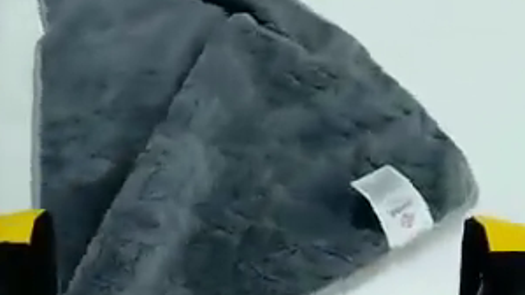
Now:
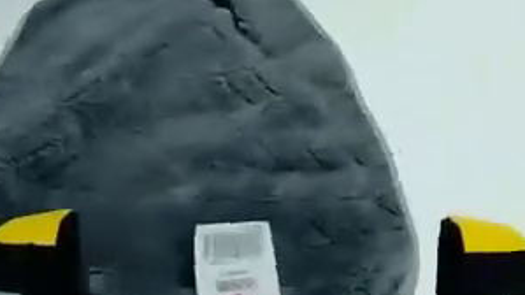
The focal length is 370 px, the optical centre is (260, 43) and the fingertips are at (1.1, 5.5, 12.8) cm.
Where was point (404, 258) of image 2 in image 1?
[466, 163]
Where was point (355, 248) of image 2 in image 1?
[434, 166]
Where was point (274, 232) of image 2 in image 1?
[397, 170]
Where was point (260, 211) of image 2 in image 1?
[374, 162]
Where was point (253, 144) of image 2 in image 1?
[342, 119]
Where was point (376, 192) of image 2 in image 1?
[428, 129]
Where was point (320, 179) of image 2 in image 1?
[390, 130]
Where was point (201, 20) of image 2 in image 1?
[239, 27]
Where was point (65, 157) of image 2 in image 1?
[210, 173]
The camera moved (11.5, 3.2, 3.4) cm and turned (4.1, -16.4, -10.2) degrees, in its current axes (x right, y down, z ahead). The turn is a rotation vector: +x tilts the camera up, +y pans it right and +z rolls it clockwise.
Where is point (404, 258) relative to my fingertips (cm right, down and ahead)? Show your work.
Match in image 1: (466, 163)
Lens distortion: too large to triangulate
Estimated depth ≈ 12.9 cm
Right of the camera ≈ 6.1 cm
Down from the camera ≈ 9.2 cm
Offset = (right, down, depth) - fingertips = (6.1, 9.2, 12.9) - (1.1, 5.5, 12.8) = (5.0, 3.7, 0.1) cm
Is that point where the fingertips would close? no
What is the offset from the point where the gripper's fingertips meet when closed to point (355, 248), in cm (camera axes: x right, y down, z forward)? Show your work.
Match in image 1: (434, 166)
Lens distortion: too large to triangulate
Estimated depth ≈ 13.5 cm
Right of the camera ≈ 4.0 cm
Down from the camera ≈ 8.7 cm
Offset = (right, down, depth) - fingertips = (4.0, 8.7, 13.5) - (1.1, 5.5, 12.8) = (2.9, 3.2, 0.7) cm
Is that point where the fingertips would close? no
